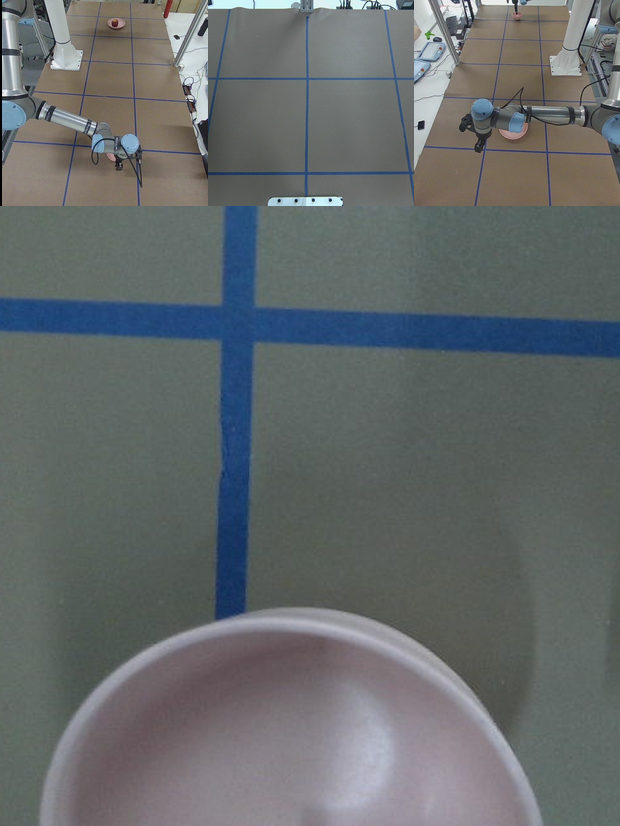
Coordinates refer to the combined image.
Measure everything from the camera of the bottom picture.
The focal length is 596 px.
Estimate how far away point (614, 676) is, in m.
0.190
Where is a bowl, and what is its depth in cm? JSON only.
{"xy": [287, 724], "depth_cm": 19.5}
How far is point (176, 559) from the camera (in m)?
0.195
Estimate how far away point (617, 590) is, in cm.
18.6
